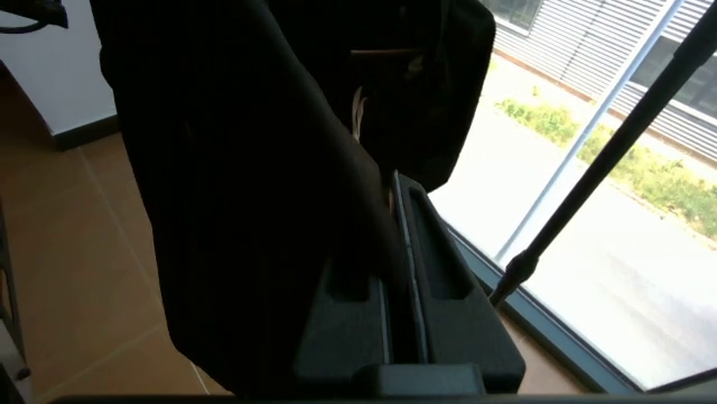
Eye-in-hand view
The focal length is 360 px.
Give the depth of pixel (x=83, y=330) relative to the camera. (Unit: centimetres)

Roughly 117 centimetres.

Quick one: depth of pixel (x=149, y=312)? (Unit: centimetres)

Around 123 centimetres.

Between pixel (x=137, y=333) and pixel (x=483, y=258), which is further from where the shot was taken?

Pixel (x=483, y=258) is more distant.

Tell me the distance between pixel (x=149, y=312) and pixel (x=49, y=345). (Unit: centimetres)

approx 30 centimetres

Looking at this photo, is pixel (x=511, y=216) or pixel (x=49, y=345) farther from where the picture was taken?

It would be pixel (x=511, y=216).

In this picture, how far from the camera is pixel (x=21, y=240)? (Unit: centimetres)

Roughly 136 centimetres from the viewpoint.

